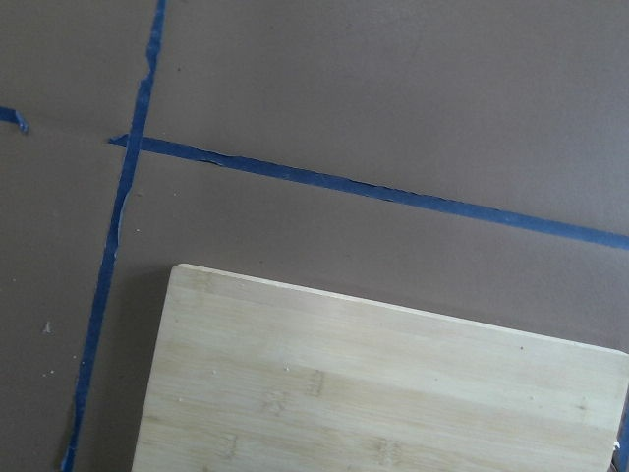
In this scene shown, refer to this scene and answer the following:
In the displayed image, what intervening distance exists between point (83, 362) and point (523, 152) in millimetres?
358

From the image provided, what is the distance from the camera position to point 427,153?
335 millimetres

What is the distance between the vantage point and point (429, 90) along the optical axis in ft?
1.099

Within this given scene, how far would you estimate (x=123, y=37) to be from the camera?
1.087 feet

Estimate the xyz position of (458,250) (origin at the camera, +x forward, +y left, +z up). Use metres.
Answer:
(0.336, -0.106, -0.012)

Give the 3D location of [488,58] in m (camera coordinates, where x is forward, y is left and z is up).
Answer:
(0.335, -0.128, 0.130)

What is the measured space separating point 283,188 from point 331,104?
0.233ft

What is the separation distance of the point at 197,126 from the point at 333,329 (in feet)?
0.584

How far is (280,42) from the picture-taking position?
334 mm

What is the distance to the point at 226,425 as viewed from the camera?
0.321 m

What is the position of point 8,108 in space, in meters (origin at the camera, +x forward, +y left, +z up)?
(0.330, 0.224, 0.092)

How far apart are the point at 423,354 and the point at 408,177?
0.421 feet

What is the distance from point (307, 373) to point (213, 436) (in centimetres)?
7.9

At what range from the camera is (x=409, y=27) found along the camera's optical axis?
0.334 meters

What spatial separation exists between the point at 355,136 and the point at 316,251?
89 millimetres

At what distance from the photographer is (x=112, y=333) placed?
0.332 meters

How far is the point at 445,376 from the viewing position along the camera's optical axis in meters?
0.324

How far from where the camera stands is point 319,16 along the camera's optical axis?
1.095 ft
